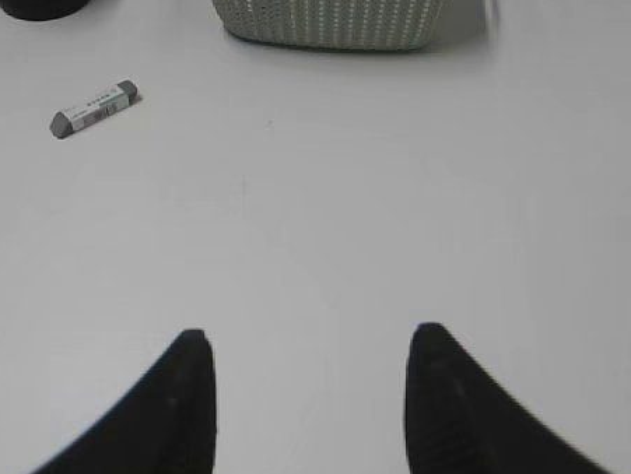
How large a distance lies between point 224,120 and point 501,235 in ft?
0.676

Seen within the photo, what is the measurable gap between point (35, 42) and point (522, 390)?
1.427 feet

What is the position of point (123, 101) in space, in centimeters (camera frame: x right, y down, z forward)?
(-13.6, -9.6, 48.9)

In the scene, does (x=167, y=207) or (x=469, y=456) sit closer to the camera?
(x=469, y=456)

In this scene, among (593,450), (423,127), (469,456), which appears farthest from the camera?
(423,127)

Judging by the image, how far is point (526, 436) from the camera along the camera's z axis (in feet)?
0.275

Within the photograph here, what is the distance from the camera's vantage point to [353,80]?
1.704ft

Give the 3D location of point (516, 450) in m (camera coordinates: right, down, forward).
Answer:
(0.024, 0.025, 0.080)

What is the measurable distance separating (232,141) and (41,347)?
0.184 metres

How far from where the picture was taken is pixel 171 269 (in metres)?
0.403

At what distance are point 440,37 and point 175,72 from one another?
213mm

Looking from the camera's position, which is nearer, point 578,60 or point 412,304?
point 412,304

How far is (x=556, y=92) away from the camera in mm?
515

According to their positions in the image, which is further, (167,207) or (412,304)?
(167,207)

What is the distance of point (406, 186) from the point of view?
0.451m

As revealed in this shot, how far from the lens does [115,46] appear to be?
53.5 centimetres

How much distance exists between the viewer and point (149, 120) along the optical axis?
483 millimetres

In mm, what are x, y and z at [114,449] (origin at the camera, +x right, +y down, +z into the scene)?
(-23, 25, 80)

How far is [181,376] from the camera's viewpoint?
0.320 ft

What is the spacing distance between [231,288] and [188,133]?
135mm

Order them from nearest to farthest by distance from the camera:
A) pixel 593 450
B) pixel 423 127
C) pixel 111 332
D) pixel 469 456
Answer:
pixel 469 456
pixel 593 450
pixel 111 332
pixel 423 127

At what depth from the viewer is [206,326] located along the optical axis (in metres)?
0.380

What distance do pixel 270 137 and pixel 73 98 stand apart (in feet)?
0.482
